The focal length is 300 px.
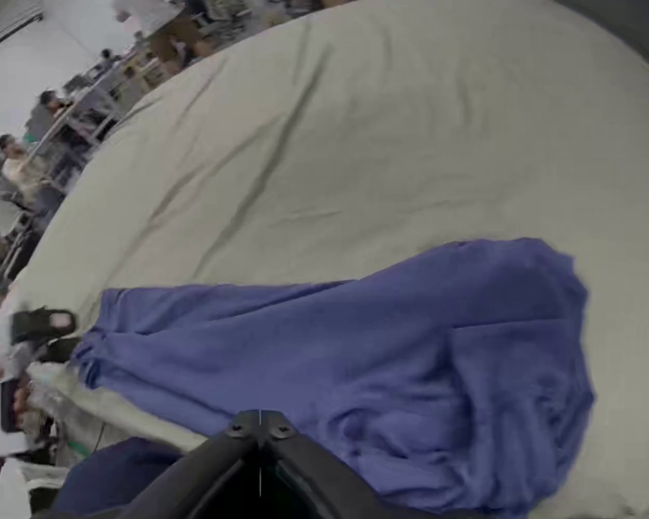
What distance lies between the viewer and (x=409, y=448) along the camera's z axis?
167mm

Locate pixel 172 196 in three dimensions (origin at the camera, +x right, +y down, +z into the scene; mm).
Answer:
(-260, -117, 466)

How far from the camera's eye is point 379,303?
22.8 centimetres

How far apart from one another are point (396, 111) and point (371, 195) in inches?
6.48

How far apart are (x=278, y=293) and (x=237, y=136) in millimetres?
354

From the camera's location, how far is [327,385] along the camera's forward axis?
0.212 metres

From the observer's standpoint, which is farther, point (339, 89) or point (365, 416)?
point (339, 89)

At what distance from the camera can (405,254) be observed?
266 millimetres

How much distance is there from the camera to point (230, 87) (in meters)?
0.686

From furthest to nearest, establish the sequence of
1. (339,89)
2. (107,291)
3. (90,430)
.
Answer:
(90,430), (339,89), (107,291)

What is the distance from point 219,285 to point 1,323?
1.021ft

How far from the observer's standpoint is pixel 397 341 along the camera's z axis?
0.210 m

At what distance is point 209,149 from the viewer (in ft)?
1.677

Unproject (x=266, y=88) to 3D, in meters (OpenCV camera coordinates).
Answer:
(-0.108, -0.382, 0.584)

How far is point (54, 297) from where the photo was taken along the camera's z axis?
1.580ft

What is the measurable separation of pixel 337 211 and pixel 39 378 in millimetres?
625

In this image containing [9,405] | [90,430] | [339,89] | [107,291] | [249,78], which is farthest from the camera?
[90,430]

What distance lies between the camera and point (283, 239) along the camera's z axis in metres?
0.322

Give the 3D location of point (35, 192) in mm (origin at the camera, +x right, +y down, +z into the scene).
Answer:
(-2471, -702, 1707)

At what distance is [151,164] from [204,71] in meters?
0.624

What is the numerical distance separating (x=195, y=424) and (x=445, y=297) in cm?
24.0

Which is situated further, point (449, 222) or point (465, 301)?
point (449, 222)
